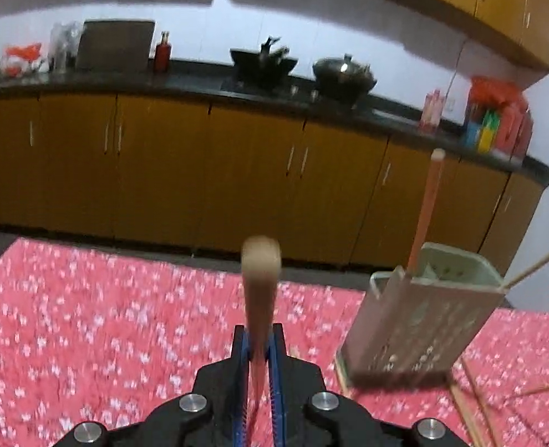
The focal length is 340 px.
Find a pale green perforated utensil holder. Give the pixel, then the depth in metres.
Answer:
(421,316), 0.270 metres

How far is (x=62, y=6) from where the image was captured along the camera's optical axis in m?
1.367

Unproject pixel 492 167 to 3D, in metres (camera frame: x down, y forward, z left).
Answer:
(-0.307, 1.492, -1.119)

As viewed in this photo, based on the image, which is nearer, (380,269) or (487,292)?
(487,292)

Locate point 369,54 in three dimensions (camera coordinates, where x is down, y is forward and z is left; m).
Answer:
(-0.962, 1.723, -0.538)

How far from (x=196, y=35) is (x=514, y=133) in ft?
6.140

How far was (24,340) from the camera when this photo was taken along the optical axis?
25.8 centimetres

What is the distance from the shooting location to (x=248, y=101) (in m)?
1.255

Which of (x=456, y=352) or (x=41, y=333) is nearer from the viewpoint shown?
(x=41, y=333)

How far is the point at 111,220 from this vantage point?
1410 mm

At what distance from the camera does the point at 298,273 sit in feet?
5.289

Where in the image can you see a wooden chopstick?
(260,289)

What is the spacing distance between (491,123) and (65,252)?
7.355ft

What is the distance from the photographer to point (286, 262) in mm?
1631

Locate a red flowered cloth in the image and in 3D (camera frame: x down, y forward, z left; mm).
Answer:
(66,333), at (107, 285, 209)

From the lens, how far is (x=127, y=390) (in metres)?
0.252

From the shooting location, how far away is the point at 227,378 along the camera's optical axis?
88 mm

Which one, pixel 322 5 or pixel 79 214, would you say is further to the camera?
pixel 322 5

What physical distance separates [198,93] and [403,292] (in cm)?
117.0

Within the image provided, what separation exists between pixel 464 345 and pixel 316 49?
175.3 centimetres
